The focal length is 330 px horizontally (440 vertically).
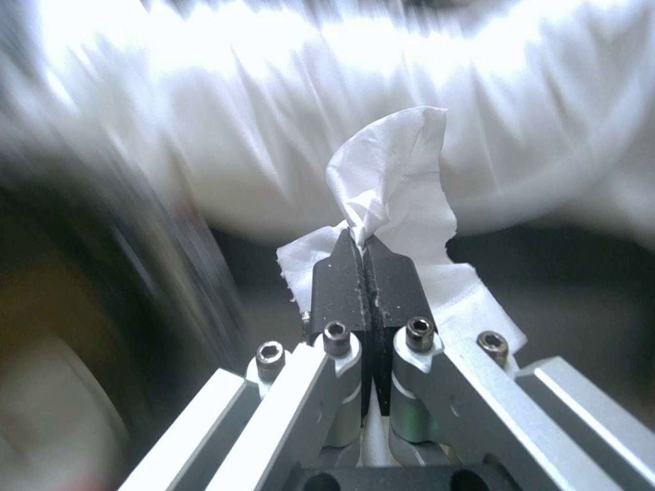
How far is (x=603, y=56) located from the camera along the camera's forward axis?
1.433ft

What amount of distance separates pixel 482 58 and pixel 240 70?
343mm

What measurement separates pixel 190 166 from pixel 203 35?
0.448 ft

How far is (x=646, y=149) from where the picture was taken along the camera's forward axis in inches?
21.76

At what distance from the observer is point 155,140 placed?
0.43 metres

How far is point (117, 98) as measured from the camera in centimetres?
44.7

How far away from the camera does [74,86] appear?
1.508ft

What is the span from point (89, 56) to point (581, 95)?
68.9 cm

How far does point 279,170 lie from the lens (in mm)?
488

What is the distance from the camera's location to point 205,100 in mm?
443

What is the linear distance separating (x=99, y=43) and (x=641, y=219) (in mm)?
924

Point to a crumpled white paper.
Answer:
(396,184)

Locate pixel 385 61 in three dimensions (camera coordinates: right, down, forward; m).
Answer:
(0.081, -0.196, 0.466)

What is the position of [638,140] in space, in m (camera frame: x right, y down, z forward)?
(0.521, -0.131, 0.546)

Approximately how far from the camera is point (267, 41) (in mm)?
470
